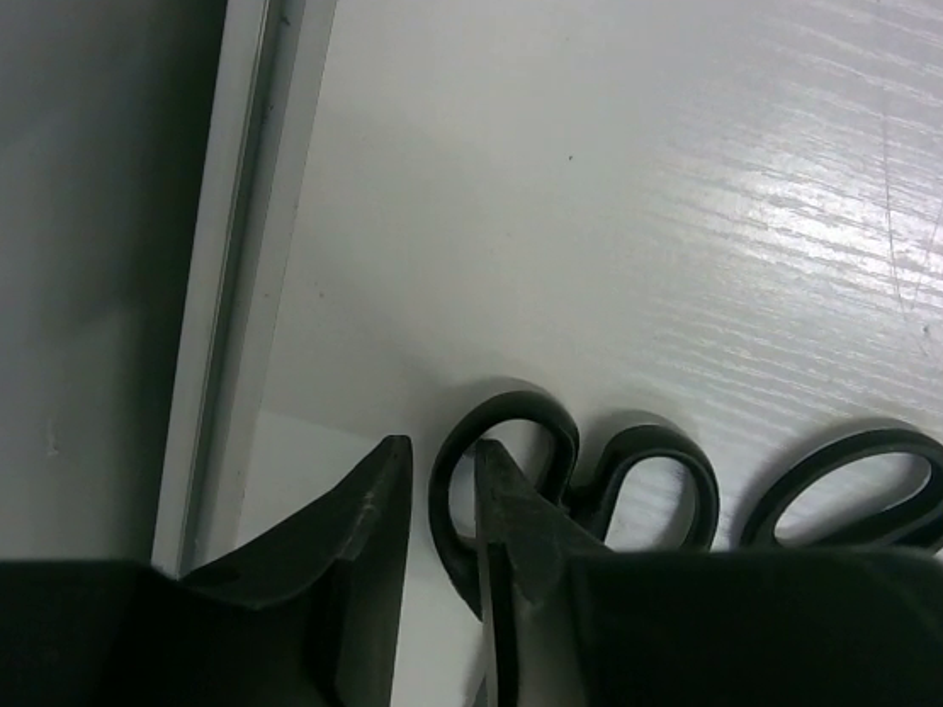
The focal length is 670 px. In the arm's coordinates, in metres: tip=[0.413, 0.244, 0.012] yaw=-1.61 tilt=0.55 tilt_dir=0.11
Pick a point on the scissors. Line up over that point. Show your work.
Scissors: at (925, 520)
Going straight down, the gripper lands at: (442, 446)
Gap right in the image ≈ 0.107 m
Gap up in the image ≈ -0.015 m
Image right, in the arm's axes = (cos(yaw), sin(yaw)) = (cos(-1.61), sin(-1.61)) = (-0.039, -0.999)
Image up, in the arm's axes = (-sin(yaw), cos(yaw)) = (0.999, -0.039)
Move = gap right · image right + gap up · image up = 0.107 · (-0.039, -0.999) + (-0.015) · (0.999, -0.039) = (-0.019, -0.106) m
Target = tip + move = (0.413, 0.244) + (-0.019, -0.106) = (0.394, 0.138) m
Distance to move = √((-0.019)² + (-0.106)²) = 0.108 m
Lined up before the move (within 0.02 m)? 0.108 ≥ 0.02, so no
